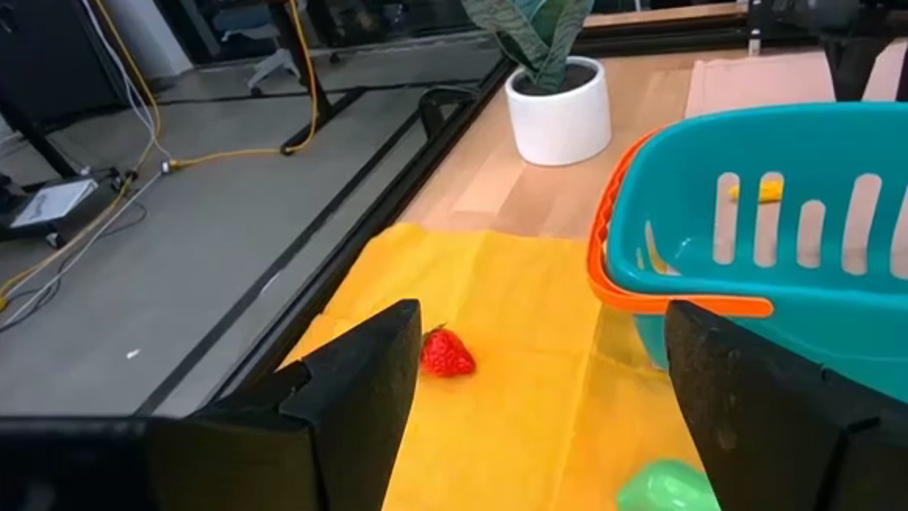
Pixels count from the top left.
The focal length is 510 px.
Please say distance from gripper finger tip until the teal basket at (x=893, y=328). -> ~0.152 m
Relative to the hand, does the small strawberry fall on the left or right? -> left
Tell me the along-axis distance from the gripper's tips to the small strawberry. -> ~0.170 m
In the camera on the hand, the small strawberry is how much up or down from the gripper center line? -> 0.122 m down
